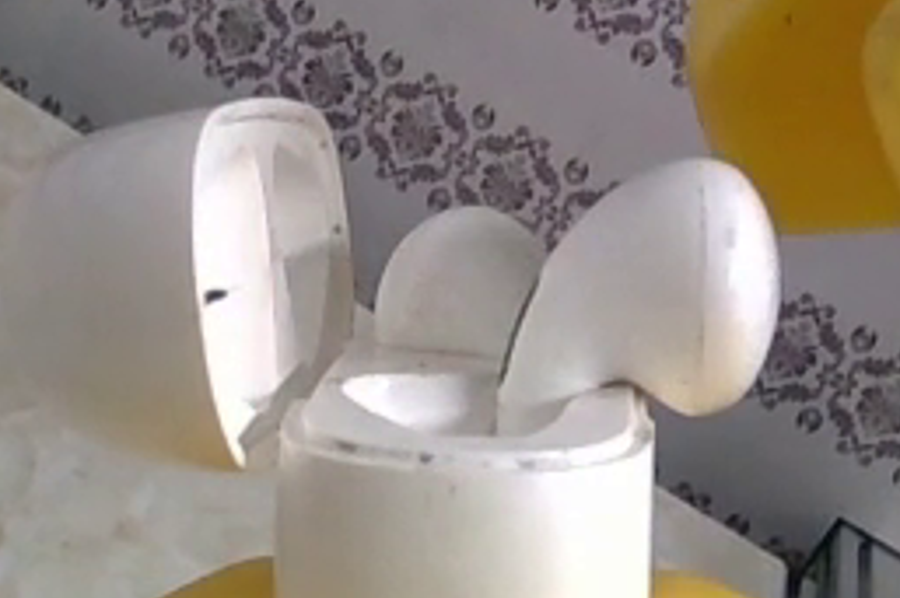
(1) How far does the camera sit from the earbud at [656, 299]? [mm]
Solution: I'd estimate 82 mm.
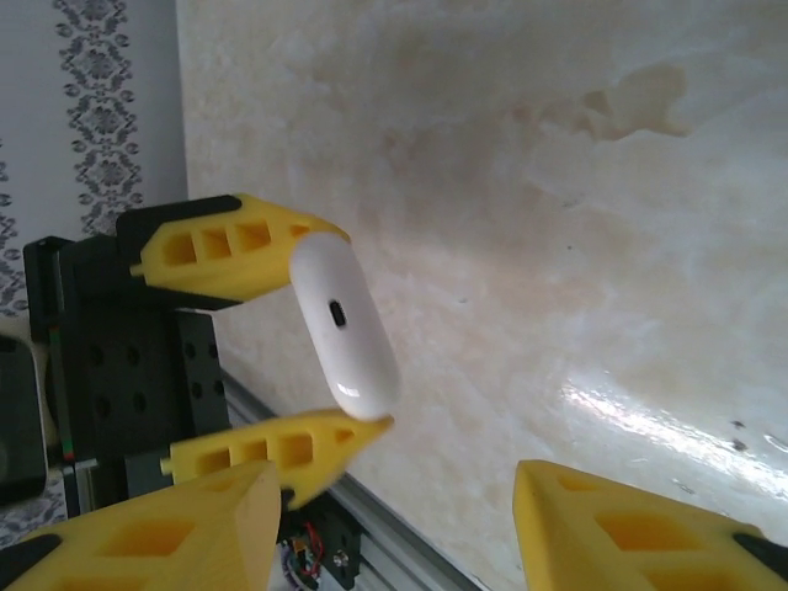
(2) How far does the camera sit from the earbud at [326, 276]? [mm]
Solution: I'd estimate 136 mm.
